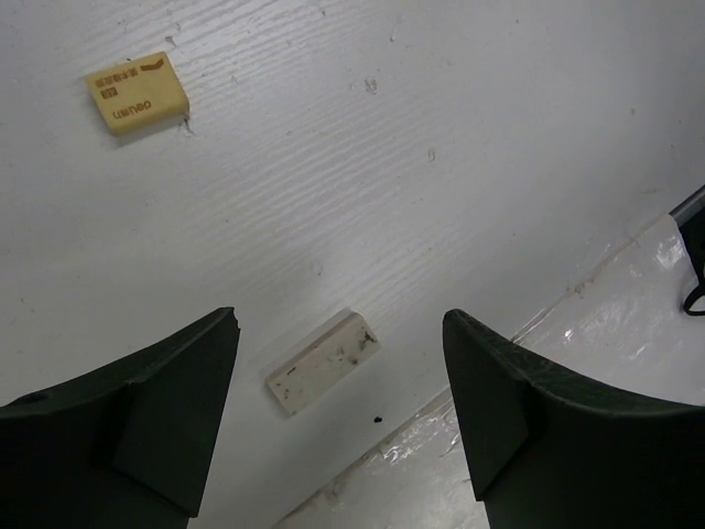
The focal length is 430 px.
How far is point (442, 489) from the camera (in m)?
0.238
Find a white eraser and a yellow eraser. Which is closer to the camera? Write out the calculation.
White eraser: at (348, 344), depth ≈ 21.1 cm
Yellow eraser: at (140, 93), depth ≈ 16.7 cm
Comparison: 16.7 < 21.1
Closer to the camera: yellow eraser
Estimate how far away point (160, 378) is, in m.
0.091
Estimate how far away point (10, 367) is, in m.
0.169
